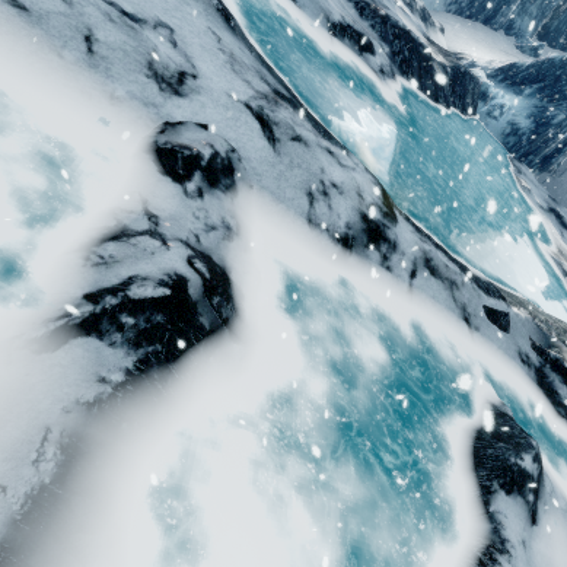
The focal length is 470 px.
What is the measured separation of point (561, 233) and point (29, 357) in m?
23.1

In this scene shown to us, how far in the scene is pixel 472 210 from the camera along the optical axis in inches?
528

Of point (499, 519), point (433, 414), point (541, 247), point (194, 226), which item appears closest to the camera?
point (194, 226)

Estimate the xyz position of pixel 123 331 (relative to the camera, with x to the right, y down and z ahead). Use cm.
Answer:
(-107, 33, 328)

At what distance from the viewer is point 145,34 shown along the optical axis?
211 inches

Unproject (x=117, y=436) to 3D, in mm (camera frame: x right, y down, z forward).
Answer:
(-1036, 969, 3041)

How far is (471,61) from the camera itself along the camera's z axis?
26.5m

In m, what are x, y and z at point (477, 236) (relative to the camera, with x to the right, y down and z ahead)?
(5.26, -1.25, 12.18)

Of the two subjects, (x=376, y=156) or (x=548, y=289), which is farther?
(x=548, y=289)

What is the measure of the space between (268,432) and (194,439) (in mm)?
722

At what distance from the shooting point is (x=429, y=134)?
1465 centimetres

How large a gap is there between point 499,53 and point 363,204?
32160 mm

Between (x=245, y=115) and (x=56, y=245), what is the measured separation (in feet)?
10.1

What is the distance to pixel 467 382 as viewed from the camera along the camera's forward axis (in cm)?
682

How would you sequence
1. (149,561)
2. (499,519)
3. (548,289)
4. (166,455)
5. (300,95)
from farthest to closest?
(548,289) > (300,95) > (499,519) > (166,455) > (149,561)

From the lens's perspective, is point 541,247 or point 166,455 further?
point 541,247

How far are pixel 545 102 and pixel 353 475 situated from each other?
28.9 metres

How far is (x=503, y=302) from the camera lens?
900cm

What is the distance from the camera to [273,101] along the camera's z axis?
6.47 meters

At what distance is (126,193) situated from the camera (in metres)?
4.31

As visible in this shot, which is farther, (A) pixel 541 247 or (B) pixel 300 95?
(A) pixel 541 247

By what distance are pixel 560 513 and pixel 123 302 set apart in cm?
642

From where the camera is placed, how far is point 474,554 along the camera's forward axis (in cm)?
452
